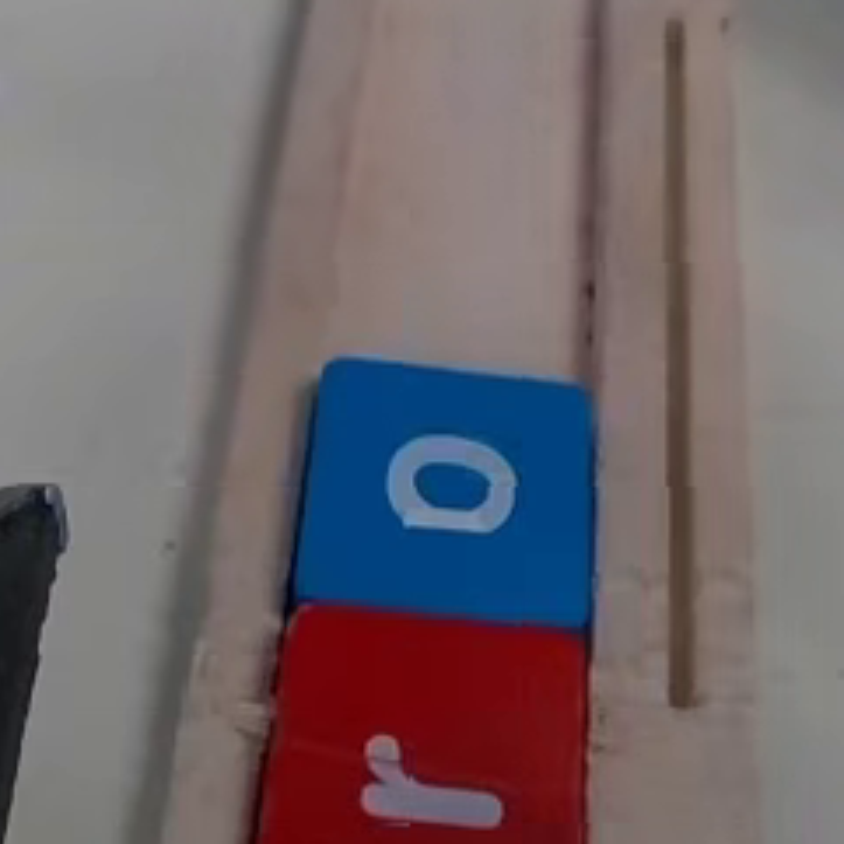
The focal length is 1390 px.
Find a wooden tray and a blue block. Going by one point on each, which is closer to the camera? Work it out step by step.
Wooden tray: pixel (506, 176), depth ≈ 18.1 cm
Blue block: pixel (453, 481), depth ≈ 15.0 cm
Comparison: 15.0 < 18.1
Answer: blue block
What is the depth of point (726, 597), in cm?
14.9
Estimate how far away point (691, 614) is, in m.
0.147
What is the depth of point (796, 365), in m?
0.167
